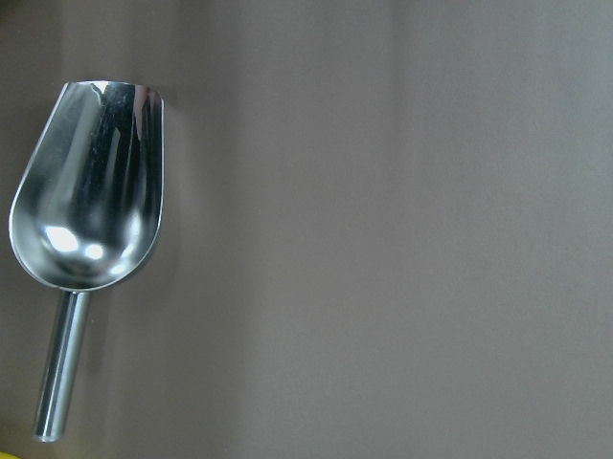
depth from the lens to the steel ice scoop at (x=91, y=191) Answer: It's 11.3in away.
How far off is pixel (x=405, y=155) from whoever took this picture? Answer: It's roughly 12.2in from the lens.
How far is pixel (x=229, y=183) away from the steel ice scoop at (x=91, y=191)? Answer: Around 3.5in.
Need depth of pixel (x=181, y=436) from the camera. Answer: Estimated at 12.8in.
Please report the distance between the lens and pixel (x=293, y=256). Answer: Pixel (x=293, y=256) sits about 12.5in away.
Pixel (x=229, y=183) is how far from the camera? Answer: It's about 12.5in away.
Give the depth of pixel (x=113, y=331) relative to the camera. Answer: Roughly 12.8in from the viewpoint.
